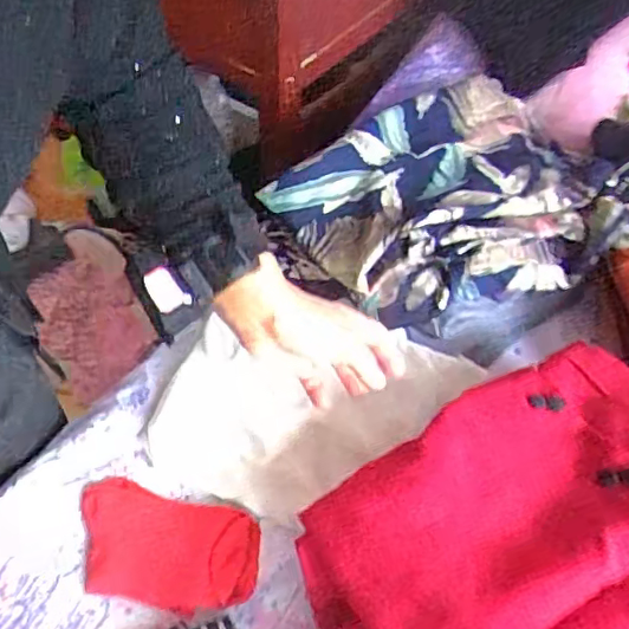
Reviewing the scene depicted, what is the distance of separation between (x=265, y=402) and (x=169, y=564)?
0.569 feet

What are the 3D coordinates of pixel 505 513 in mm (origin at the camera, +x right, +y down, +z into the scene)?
(139, 145, 486)

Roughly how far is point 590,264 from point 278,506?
412 millimetres

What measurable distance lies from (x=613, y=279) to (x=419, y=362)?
8.78 inches

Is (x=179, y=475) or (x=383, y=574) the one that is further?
(x=179, y=475)

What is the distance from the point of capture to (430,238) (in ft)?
2.239

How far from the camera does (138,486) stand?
0.599m

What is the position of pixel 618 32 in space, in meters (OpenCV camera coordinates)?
(0.411, -0.381, 0.901)

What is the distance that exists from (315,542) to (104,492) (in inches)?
8.33

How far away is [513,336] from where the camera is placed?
73.5 centimetres

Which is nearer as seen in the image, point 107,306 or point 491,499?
point 491,499

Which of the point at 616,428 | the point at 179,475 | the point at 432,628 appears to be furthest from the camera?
the point at 179,475

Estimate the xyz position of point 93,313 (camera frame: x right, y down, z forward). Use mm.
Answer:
(-476, -1, 1441)

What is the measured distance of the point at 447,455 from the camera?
511 mm

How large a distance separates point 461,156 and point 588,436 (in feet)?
1.154

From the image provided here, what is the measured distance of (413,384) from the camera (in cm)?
66.5

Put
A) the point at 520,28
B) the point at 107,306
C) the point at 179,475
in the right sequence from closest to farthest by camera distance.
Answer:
the point at 179,475
the point at 520,28
the point at 107,306

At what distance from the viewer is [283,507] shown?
1.970ft

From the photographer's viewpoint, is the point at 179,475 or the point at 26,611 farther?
the point at 179,475

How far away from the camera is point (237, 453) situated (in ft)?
2.055

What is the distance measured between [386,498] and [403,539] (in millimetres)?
33

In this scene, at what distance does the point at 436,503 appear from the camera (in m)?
0.486

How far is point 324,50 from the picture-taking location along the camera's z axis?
3.012 ft
